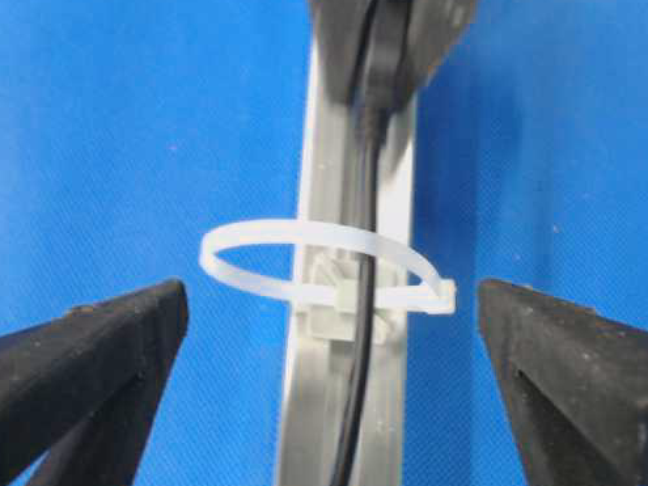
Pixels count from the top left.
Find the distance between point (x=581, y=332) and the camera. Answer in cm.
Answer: 11.7 centimeters
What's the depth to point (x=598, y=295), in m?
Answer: 0.244 meters
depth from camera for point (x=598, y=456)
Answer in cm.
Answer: 12.5 centimeters
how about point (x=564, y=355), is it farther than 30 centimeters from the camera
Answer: No
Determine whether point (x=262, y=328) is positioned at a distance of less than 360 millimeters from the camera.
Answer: Yes
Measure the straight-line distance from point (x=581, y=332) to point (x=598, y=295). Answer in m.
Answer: 0.134 meters
